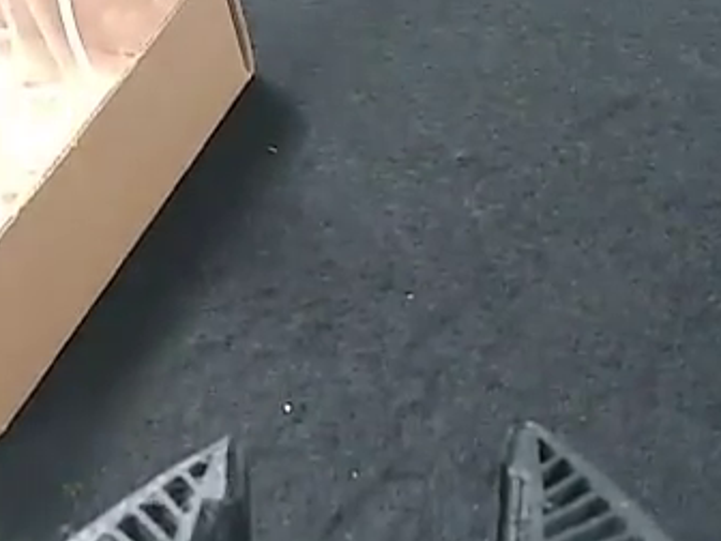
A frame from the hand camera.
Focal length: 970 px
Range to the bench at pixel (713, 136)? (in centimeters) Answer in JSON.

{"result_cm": 27.3}

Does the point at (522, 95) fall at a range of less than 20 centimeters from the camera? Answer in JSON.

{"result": false}

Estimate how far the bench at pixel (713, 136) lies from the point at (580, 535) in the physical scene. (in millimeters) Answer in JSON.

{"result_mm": 193}

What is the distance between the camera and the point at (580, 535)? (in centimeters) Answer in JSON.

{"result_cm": 10.6}

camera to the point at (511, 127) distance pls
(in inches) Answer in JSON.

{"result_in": 11.2}

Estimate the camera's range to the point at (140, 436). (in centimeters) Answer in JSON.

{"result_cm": 24.0}

